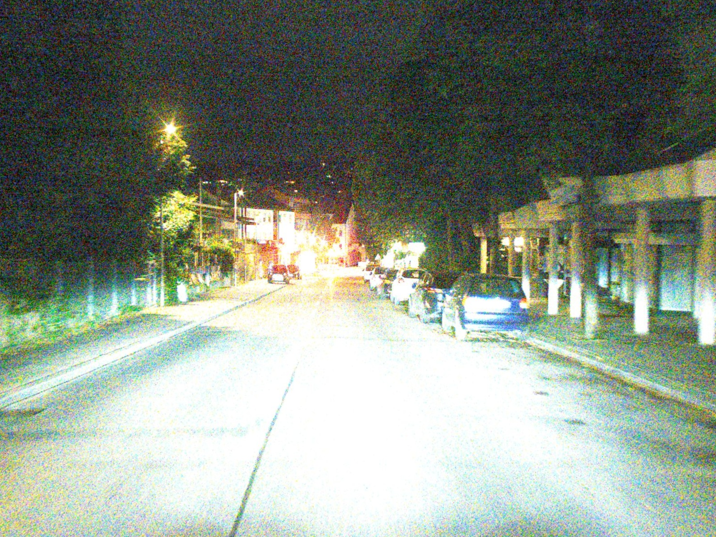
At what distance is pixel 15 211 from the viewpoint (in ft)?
45.2

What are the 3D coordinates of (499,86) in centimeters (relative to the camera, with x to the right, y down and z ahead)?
(304, -374, 1673)

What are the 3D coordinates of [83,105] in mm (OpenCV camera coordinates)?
(-5360, -3039, 15178)

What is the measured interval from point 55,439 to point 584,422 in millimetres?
5049

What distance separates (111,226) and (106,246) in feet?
1.75

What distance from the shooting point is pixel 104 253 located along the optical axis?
20.4 metres

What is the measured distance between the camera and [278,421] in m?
7.65

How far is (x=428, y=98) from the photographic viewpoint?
26.1 m

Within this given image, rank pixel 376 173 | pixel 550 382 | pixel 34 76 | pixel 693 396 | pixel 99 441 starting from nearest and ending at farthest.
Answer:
pixel 99 441 < pixel 693 396 < pixel 550 382 < pixel 34 76 < pixel 376 173

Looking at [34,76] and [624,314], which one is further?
[624,314]

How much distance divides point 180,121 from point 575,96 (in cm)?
1282

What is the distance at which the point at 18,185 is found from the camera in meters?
14.4

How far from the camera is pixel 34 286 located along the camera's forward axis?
1394cm

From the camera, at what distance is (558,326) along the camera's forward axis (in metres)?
18.7

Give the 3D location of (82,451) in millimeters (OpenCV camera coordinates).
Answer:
(-2316, 1467, 6523)

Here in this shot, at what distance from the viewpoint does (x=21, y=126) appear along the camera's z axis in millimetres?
14159

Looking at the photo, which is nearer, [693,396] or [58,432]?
[58,432]

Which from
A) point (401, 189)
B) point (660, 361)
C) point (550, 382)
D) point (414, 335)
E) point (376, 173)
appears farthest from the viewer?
point (401, 189)

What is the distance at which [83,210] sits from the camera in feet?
61.3

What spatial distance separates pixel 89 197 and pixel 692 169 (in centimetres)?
1214

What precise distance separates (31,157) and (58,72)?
1.67m

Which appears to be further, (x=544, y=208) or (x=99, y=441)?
(x=544, y=208)

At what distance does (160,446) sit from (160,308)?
1917cm
